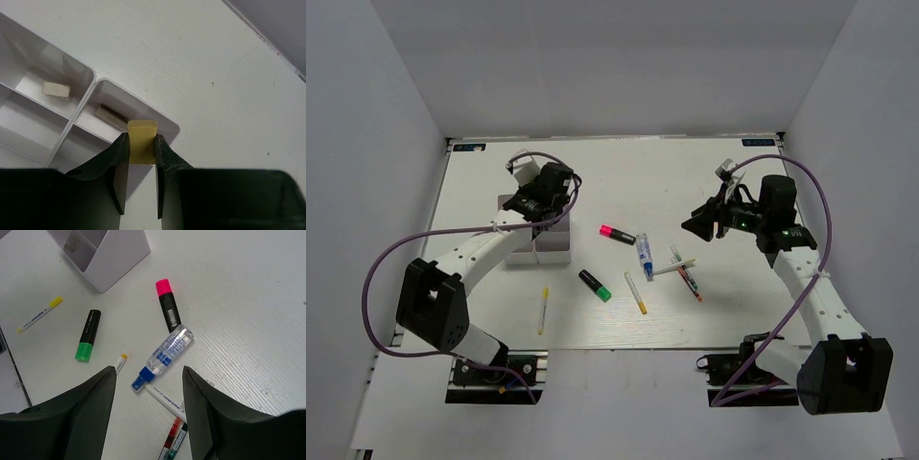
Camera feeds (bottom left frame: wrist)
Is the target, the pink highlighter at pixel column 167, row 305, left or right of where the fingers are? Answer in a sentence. With respect to the fingers, the pink highlighter at pixel column 167, row 305 is located on the right.
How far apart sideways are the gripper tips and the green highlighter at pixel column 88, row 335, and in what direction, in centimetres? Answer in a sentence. The lateral shift required before the jaws line up with the green highlighter at pixel column 88, row 335 is 12.8 centimetres left.
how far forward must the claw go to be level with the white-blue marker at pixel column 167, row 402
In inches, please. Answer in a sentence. Measured along the approach axis, the fingertips are short of the white-blue marker at pixel column 167, row 402 by 2.5 inches.
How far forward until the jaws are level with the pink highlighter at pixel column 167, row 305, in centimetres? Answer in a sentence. Only counting the approach direction, the pink highlighter at pixel column 167, row 305 is forward of the fingertip plane by 22.1 centimetres.
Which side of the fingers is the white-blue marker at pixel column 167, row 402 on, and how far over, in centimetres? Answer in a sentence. Centering the tool tip on the white-blue marker at pixel column 167, row 402 calls for a sideways translation of 2.0 centimetres right.
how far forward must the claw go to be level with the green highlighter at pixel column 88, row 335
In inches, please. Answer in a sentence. The approach-axis offset between the TCP and the green highlighter at pixel column 88, row 335 is 7.7 inches.
